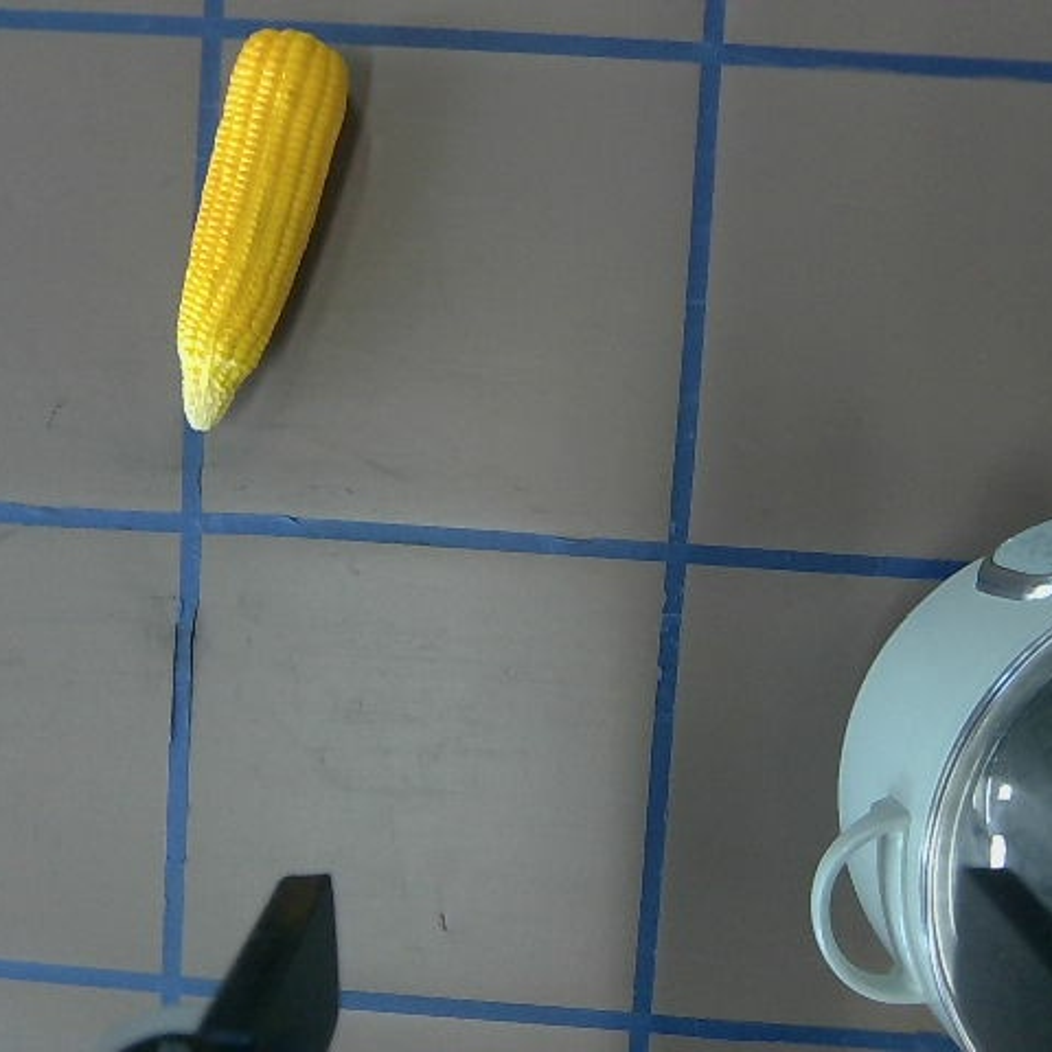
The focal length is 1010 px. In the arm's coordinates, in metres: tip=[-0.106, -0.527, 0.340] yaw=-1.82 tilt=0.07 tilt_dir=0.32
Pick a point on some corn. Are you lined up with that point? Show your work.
Corn: pixel (286, 93)
Spot straight below the gripper: (609, 613)
Offset right in the picture ≈ -0.140 m
Offset up in the picture ≈ 0.236 m
Picture right, in the arm's axes = (cos(yaw), sin(yaw)) = (cos(-1.82), sin(-1.82)) = (-0.247, -0.969)
Picture up, in the arm's axes = (-sin(yaw), cos(yaw)) = (0.969, -0.247)
Move = offset right × picture right + offset up × picture up = -0.140 × (-0.247, -0.969) + 0.236 × (0.969, -0.247) = (0.263, 0.077) m
New position = tip + move = (-0.106, -0.527) + (0.263, 0.077) = (0.157, -0.450) m
Distance to move = √(0.263² + 0.077²) = 0.274 m
Lined up (within 0.02 m)? 0.274 ≥ 0.02, so no
